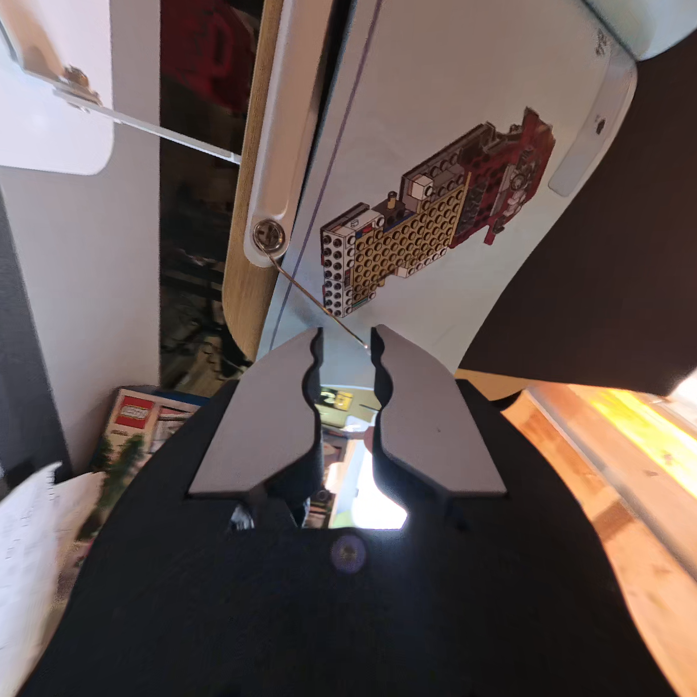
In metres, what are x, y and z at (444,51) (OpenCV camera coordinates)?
(0.030, -0.094, 0.093)

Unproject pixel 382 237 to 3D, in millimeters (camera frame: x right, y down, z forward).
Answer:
(15, -48, 127)

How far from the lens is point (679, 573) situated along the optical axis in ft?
5.856

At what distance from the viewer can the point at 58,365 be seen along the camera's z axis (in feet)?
0.754

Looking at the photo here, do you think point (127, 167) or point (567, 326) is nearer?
point (567, 326)

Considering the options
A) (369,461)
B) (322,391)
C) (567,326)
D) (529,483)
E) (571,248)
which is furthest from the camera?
(369,461)

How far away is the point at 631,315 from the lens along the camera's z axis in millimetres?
215

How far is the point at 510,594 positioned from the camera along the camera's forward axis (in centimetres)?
4.5

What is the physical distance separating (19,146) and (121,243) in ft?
0.347

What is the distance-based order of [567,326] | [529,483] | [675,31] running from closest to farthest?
[529,483] → [675,31] → [567,326]

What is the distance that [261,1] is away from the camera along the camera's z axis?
121.9cm

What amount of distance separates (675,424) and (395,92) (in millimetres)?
2378

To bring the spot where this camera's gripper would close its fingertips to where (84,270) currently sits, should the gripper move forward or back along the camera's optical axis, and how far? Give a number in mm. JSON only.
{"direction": "forward", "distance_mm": 86}

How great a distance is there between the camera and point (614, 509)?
2.023 meters

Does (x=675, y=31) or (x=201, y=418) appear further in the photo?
(x=675, y=31)

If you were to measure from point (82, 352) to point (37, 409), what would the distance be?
0.052 metres

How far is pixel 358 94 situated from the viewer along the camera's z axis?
0.092 m

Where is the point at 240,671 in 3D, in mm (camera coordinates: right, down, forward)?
(-14, 42, 38)

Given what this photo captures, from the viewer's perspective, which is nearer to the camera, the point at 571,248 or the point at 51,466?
the point at 571,248

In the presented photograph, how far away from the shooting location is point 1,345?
0.600ft

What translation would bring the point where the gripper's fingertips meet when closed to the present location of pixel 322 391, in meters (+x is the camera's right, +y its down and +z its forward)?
(-0.043, 0.082, 0.355)

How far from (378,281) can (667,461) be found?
2.296 m

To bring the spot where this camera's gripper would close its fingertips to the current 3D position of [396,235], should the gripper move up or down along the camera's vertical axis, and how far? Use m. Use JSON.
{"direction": "up", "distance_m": 0.041}

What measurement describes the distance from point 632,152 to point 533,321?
9.6 cm

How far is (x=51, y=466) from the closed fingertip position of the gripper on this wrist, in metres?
0.267

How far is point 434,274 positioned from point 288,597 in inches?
5.49

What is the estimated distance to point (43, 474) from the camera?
0.740ft
